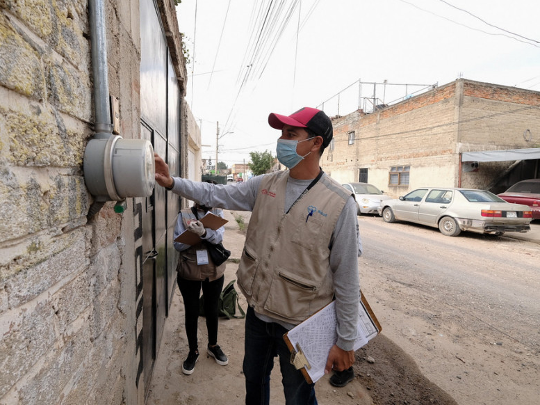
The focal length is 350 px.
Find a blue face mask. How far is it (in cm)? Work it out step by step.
Location: (289, 152)
Edge pixels: (281, 163), (310, 137)
Size in pixels = sqrt((310 - 281)^2 + (163 - 137)^2) = 39 px
Actual size: about 13.9 cm
Depth = focal length * actual size / size in pixels = 350 * 13.9 / 39 = 124.7 cm
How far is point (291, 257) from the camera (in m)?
1.15
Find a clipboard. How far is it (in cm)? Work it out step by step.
Location: (325, 328)
Edge pixels: (290, 358), (372, 312)
Size in pixels = sqrt((372 - 290)^2 + (358 - 312)^2) = 94 px
Actual size: about 30.2 cm
Depth = focal length * actual size / size in pixels = 350 * 30.2 / 94 = 112.4 cm
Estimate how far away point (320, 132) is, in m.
1.23
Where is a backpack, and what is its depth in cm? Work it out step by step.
Location: (225, 303)
Edge pixels: (199, 308), (238, 300)
Size in pixels = sqrt((238 - 199)^2 + (308 - 300)^2) = 40 px
Actual size: about 26.9 cm
Depth = focal length * actual size / size in pixels = 350 * 26.9 / 40 = 235.4 cm
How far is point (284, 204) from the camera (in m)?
1.22
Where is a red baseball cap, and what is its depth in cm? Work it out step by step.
Location: (306, 122)
Edge pixels: (268, 115), (333, 128)
Size in pixels = sqrt((333 - 268)^2 + (128 - 115)^2) = 66 px
Actual size: about 23.2 cm
Depth = focal length * actual size / size in pixels = 350 * 23.2 / 66 = 123.0 cm
